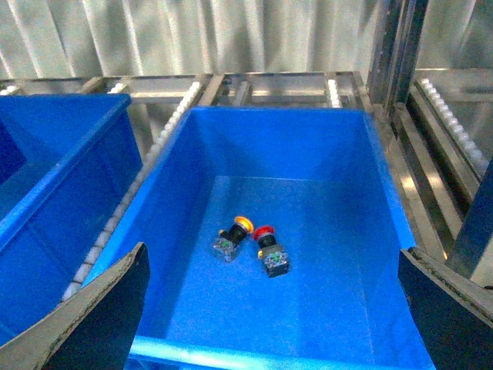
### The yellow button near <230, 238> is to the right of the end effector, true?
nope

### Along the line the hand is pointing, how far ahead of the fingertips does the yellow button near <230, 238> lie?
~333 mm

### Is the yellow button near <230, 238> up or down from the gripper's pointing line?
down

